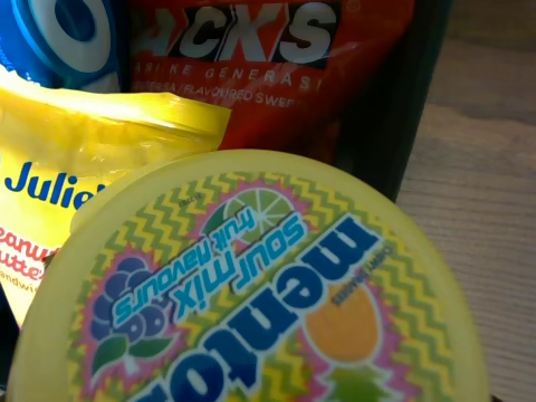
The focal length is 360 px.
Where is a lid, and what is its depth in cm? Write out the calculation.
Position in the image: (246, 283)
Opposite edges: (46, 275), (451, 276)
Size in pixels = √((451 - 46)² + (276 - 275)²) = 405 px
Actual size ≈ 7.9 cm
Depth = focal length · actual size / size in pixels = 360 · 7.9 / 405 = 7.0 cm
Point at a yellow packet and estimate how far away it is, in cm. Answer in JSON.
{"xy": [50, 143], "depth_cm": 10.0}
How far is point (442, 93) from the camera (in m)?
0.143
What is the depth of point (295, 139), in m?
0.111
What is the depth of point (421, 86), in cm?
7.6
